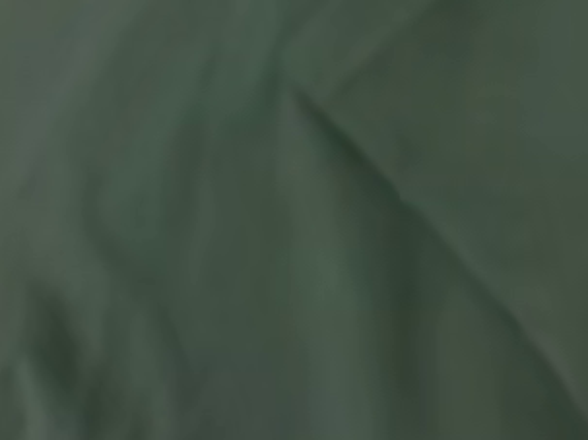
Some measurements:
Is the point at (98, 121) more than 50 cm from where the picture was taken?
no

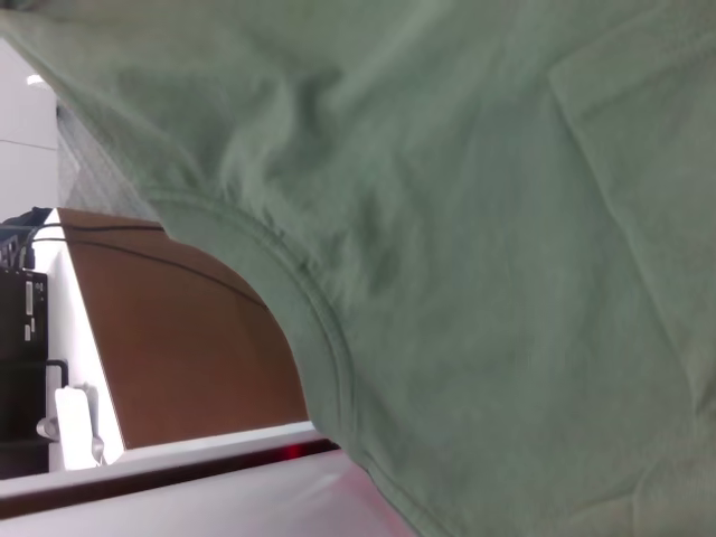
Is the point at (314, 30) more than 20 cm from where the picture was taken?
yes

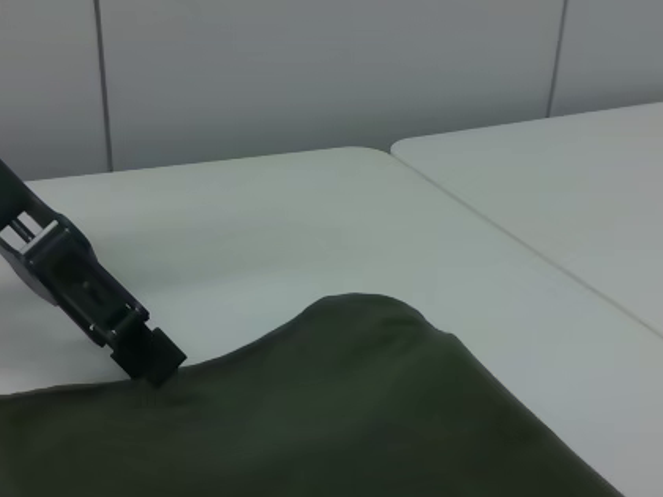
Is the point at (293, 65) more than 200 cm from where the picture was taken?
no

